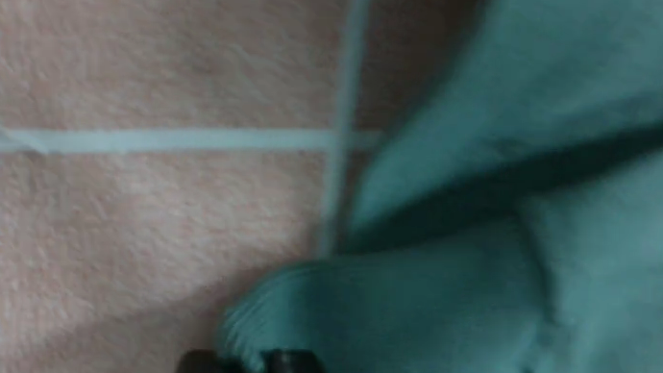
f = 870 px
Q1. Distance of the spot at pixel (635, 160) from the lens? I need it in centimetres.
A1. 14.1 cm

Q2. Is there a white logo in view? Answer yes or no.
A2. No

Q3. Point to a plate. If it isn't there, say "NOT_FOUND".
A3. NOT_FOUND

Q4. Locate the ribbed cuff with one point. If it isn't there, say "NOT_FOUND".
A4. (381, 323)

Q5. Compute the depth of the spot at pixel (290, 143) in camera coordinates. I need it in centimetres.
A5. 12.3 cm

